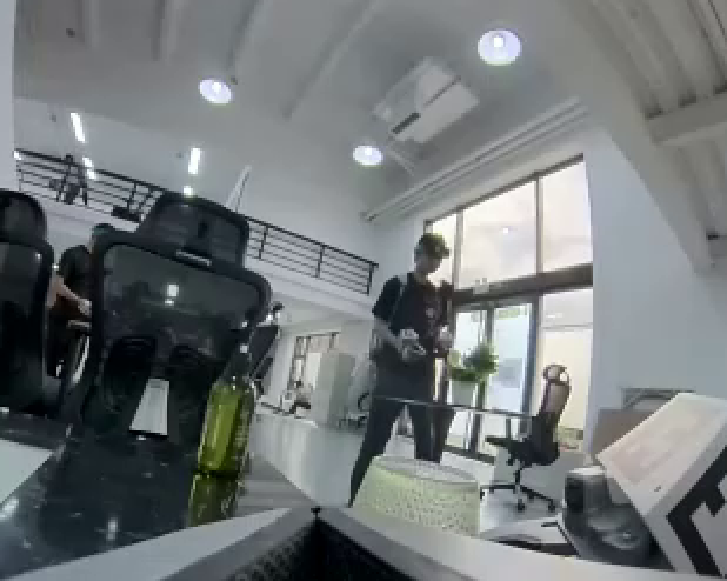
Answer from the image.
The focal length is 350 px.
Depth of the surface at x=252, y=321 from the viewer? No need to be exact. Approximately 100 cm.
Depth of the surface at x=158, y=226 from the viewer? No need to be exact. Approximately 86 cm.
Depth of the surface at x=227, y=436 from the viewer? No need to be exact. Approximately 38 cm.
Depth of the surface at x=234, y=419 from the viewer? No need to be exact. Approximately 38 cm.
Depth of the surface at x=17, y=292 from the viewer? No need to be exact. Approximately 85 cm.
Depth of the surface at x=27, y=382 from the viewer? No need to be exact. Approximately 88 cm.
